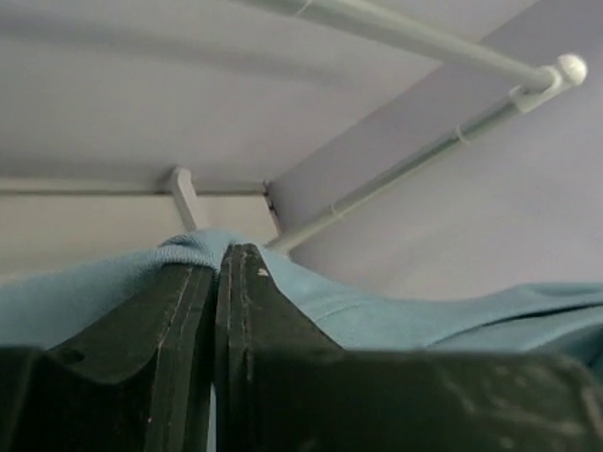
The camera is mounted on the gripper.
Prompt: Does the camera see the spot at x=379, y=257 from a shorter distance than the spot at x=280, y=236?
Response: no

Prompt: Which would the camera see as farther away: the spot at x=41, y=228 or the spot at x=580, y=213?
Response: spot at x=580, y=213

Prompt: What is the direct line distance between the spot at x=437, y=134 and the spot at x=41, y=228? Report lengths in m. Leave out the unit.
Response: 0.602

Prompt: Say the depth of the spot at x=437, y=134. Report lengths in m. Leave out the unit.
Response: 0.896

Prompt: Which object, the spot at x=59, y=189 or the spot at x=115, y=14, has more distance to the camera?
Response: spot at x=59, y=189

